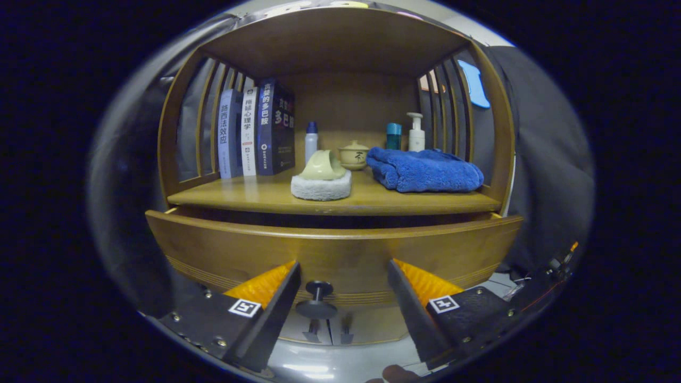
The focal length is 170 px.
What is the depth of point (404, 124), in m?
0.47
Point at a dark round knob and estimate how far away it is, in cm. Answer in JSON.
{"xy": [313, 309], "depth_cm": 10.3}
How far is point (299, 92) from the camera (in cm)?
43.3
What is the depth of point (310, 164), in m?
0.21
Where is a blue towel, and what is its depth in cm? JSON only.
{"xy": [426, 171], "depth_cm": 21.3}
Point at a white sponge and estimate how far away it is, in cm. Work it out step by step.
Position in the image: (308, 189)
Edges: (291, 190), (350, 184)
Apparent size = √((350 - 291)² + (190 - 184)²) = 59 px
True size ≈ 7.3 cm
Depth = focal length × true size / apparent size = 170 × 7.3 / 59 = 21.0 cm
